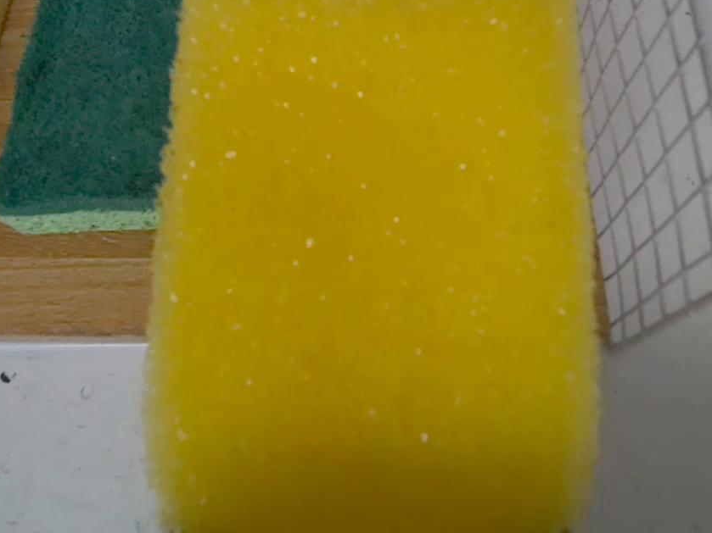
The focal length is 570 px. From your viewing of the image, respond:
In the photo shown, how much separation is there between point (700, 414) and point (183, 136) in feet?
0.53

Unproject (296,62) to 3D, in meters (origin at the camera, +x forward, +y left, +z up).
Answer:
(0.090, 0.009, 0.031)

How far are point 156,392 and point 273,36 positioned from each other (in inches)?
2.15

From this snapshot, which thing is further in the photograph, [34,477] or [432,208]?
[34,477]

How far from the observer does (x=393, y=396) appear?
84 mm

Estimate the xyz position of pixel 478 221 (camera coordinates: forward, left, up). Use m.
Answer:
(0.086, -0.019, 0.007)

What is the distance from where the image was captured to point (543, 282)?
84 mm

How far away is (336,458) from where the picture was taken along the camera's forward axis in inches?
3.28

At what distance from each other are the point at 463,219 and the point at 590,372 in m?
0.03

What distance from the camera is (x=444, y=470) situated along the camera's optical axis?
3.25 inches

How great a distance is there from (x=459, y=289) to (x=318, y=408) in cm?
2.6

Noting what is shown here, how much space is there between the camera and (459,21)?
90 millimetres

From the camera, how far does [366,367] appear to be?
0.276 ft

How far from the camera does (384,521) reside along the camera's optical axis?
8.2cm

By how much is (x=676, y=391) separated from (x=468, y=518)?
0.12 meters

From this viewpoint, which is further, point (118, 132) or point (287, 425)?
point (118, 132)

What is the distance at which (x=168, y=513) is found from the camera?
0.281 feet

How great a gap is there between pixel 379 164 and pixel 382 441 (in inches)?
1.49

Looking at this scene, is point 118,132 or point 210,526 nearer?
point 210,526

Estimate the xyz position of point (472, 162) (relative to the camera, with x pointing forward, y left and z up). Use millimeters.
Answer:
(87, -18, 15)

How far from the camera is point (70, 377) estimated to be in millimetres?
183
